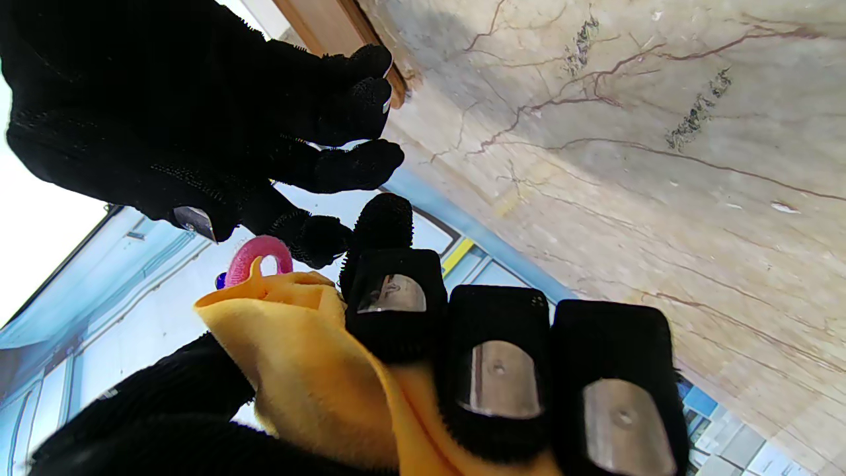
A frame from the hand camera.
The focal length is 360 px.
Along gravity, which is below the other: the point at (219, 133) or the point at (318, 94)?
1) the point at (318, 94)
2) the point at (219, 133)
1)
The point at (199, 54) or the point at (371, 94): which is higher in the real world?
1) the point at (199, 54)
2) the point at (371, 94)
1)
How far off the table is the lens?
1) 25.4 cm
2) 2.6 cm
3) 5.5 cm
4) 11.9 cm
4)
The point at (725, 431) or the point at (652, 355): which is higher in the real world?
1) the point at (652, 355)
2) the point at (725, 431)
1)
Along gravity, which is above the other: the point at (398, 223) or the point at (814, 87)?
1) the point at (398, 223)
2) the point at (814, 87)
1)
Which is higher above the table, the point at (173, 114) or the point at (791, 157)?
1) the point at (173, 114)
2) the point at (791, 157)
1)
